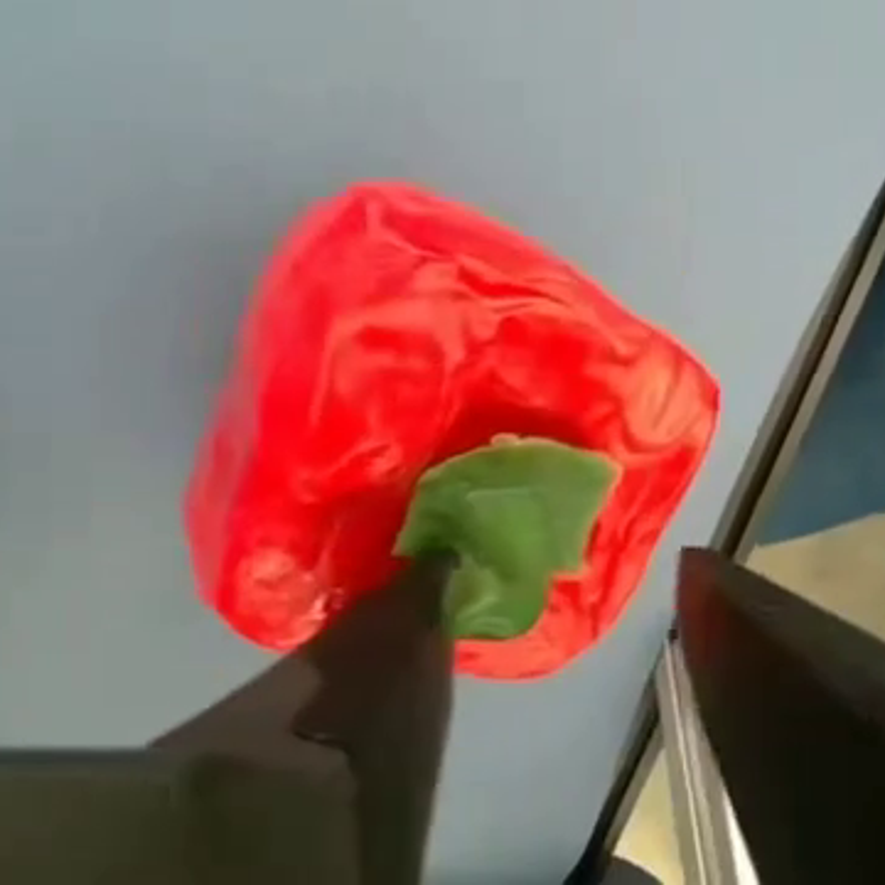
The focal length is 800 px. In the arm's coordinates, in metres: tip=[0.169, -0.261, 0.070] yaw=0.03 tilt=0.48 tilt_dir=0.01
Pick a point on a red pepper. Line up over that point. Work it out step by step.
Red pepper: pixel (433, 421)
Spot straight below the gripper: (564, 589)
Error right in the picture ≈ -0.016 m
Error up in the picture ≈ 0.025 m
Picture right, in the arm's axes = (cos(yaw), sin(yaw)) = (cos(0.03), sin(0.03)) = (1.000, 0.030)
Picture up, in the arm's axes = (-sin(yaw), cos(yaw)) = (-0.030, 1.000)
Move = error right * picture right + error up * picture up = -0.016 * (1.000, 0.030) + 0.025 * (-0.030, 1.000) = (-0.017, 0.025) m
Goal = tip + move = (0.169, -0.261) + (-0.017, 0.025) = (0.152, -0.236) m
Distance to move = sqrt((-0.017)^2 + 0.025^2) = 0.030 m
Lined up before the move (within 0.02 m)? 0.030 >= 0.02, so no
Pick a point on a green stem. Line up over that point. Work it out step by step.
Green stem: pixel (505, 522)
Spot straight below the gripper: (564, 589)
Error right in the picture ≈ -0.010 m
Error up in the picture ≈ 0.013 m
Picture right, in the arm's axes = (cos(yaw), sin(yaw)) = (cos(0.03), sin(0.03)) = (1.000, 0.030)
Picture up, in the arm's axes = (-sin(yaw), cos(yaw)) = (-0.030, 1.000)
Move = error right * picture right + error up * picture up = -0.010 * (1.000, 0.030) + 0.013 * (-0.030, 1.000) = (-0.010, 0.013) m
Goal = tip + move = (0.169, -0.261) + (-0.010, 0.013) = (0.159, -0.248) m
Distance to move = sqrt((-0.010)^2 + 0.013^2) = 0.016 m
Lined up before the move (within 0.02 m)? 0.016 < 0.02, so yes
